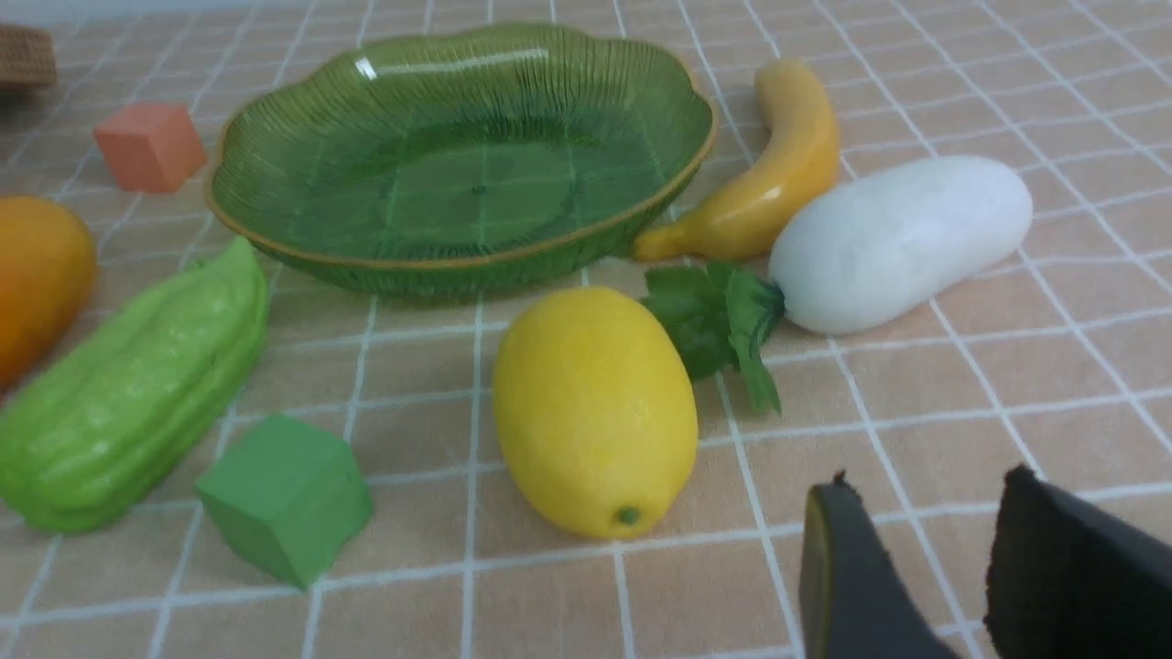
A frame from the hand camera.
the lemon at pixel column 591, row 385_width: 6 centimeters.
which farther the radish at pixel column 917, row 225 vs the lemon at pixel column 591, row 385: The radish.
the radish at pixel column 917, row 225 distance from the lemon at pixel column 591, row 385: 15 centimeters.
